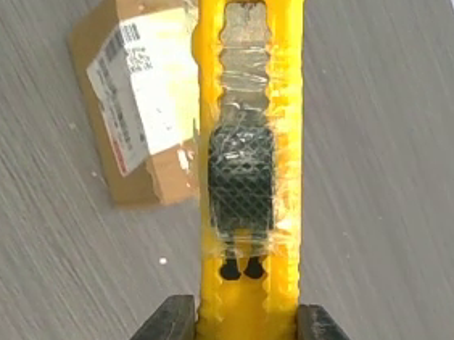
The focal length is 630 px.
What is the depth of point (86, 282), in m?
0.421
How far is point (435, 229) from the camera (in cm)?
69.5
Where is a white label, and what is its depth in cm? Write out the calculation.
Pixel: (144, 73)
Endpoints: (131, 18), (173, 145)
Apparent size = sqrt((173 - 131)**2 + (145 - 18)**2) = 134 px
Physical size ~ 7.4 cm
Distance = focal length * physical size / apparent size = 630 * 7.4 / 134 = 34.8 cm
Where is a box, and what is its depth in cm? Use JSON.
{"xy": [132, 44], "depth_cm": 35.3}
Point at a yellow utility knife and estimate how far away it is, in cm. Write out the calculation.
Pixel: (247, 41)
Endpoints: (201, 165), (300, 167)
Apparent size = sqrt((300 - 201)**2 + (167 - 165)**2) = 99 px
Physical size ~ 2.1 cm
Distance = focal length * physical size / apparent size = 630 * 2.1 / 99 = 13.4 cm
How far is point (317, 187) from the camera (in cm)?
57.4
